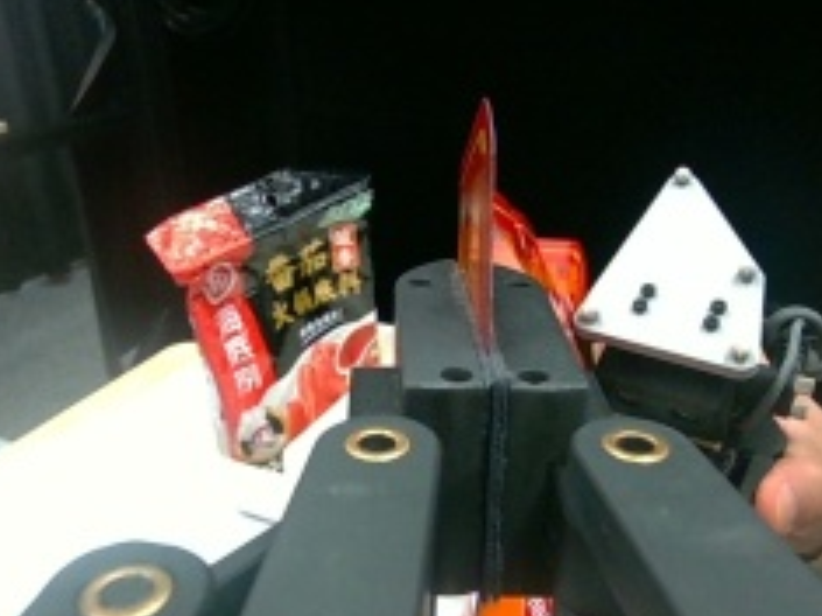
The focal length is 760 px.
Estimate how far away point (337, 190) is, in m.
0.488
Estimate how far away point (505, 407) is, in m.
0.086
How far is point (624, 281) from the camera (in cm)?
24.7
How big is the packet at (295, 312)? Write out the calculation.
Actual span ≈ 15.8 cm
Edges: (248, 185), (329, 405)
Apparent span = √((329 - 248)² + (405 - 185)²) = 234 px
